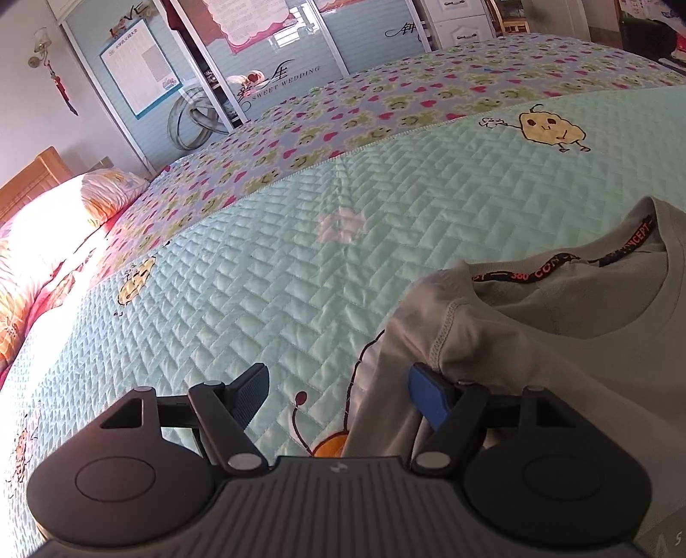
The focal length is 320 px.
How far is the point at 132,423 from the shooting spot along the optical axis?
0.08 meters

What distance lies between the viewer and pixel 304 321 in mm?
214

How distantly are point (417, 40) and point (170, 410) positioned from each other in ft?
6.87

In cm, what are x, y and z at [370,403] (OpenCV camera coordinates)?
(1.4, 4.9, 13.2)

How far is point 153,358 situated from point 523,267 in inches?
11.88

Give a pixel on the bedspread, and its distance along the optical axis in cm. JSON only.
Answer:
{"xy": [266, 275], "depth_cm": 27.1}

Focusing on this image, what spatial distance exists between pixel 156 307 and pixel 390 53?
1913 millimetres

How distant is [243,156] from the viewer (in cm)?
64.6

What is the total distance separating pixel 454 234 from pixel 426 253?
0.03m

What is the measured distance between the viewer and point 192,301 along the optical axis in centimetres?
29.3

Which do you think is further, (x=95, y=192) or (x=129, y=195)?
(x=129, y=195)

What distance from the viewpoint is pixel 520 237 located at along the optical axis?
183 millimetres

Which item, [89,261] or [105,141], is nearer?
[89,261]

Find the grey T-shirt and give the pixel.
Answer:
[536,335]

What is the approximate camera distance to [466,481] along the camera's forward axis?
5.2 centimetres

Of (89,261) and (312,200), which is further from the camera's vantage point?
(89,261)

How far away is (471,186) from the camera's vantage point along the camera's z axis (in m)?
0.24

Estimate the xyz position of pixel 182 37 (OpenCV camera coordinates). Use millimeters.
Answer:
(-936, -1516, 1290)

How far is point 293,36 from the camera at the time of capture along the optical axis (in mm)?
1385
